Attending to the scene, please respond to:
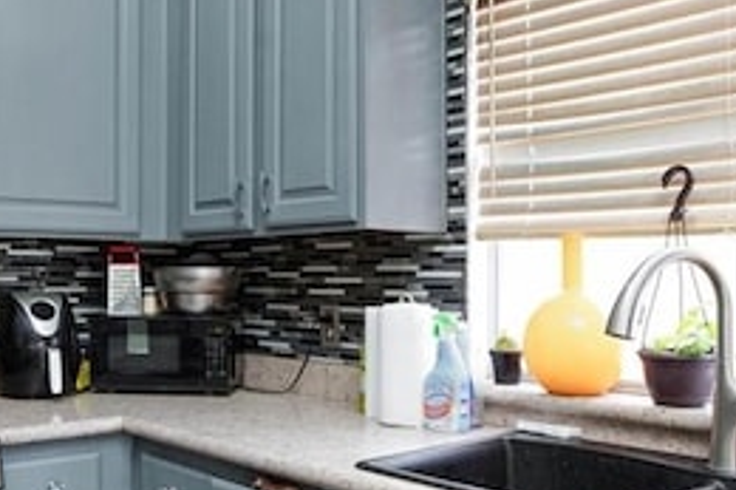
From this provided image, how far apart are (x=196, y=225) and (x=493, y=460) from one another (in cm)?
110

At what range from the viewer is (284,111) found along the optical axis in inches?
86.7

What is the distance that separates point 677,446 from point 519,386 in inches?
15.6

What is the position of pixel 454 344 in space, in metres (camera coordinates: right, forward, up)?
(0.18, 1.94, -0.22)

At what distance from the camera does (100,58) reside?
7.98 feet

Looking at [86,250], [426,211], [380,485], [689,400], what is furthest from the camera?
[86,250]

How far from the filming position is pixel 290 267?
8.62 feet

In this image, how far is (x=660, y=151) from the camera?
189cm

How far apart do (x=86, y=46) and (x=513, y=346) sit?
144 cm

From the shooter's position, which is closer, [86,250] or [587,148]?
[587,148]

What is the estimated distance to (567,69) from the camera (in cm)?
204

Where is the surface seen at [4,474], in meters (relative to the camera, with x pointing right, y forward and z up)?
(-0.82, 1.84, -0.52)

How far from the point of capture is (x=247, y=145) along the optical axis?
7.55ft

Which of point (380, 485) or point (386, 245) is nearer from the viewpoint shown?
point (380, 485)

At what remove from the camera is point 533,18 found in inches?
82.6

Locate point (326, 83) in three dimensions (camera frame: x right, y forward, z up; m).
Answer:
(-0.11, 2.09, 0.39)

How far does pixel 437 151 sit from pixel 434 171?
52 mm

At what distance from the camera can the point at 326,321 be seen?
250 cm

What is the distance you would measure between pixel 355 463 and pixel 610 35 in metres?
1.08

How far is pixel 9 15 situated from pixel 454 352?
1.47m

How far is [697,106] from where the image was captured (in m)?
1.84

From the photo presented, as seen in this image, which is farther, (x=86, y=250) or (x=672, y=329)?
(x=86, y=250)

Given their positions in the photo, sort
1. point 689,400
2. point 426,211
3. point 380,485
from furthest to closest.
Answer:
point 426,211 > point 689,400 > point 380,485
